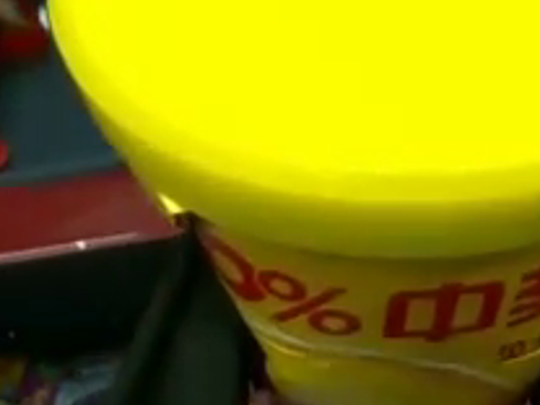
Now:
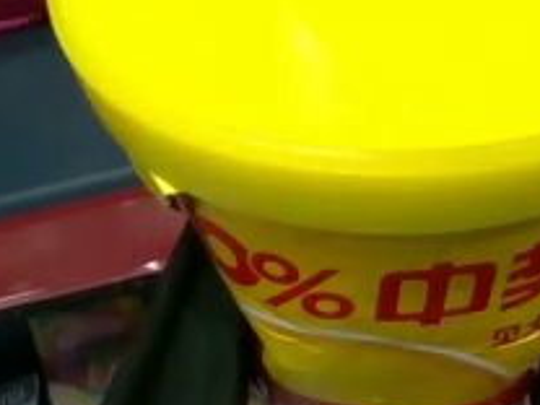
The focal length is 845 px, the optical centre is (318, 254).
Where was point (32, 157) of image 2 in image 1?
hidden
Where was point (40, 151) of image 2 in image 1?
hidden
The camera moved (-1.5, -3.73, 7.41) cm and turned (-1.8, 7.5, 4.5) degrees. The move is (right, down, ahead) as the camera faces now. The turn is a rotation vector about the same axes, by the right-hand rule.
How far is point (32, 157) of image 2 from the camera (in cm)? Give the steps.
Match in image 1: hidden, so can't triangulate
Depth ≈ 39.4 cm
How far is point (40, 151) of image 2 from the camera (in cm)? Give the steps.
Match in image 1: hidden, so can't triangulate
Depth ≈ 39.7 cm
